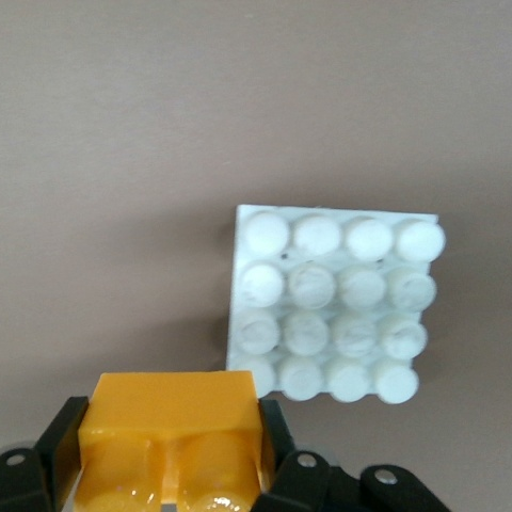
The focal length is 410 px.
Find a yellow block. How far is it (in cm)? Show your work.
Pixel: (169, 437)
Edge pixels: (80, 441), (260, 441)
Apparent size = 260 - 80 = 180 px
Real size: about 5.9 cm
Distance from the camera = focal length * real size / apparent size = 410 * 5.9 / 180 = 13.4 cm
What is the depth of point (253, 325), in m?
0.26
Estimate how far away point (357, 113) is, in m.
0.25
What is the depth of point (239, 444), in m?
0.13
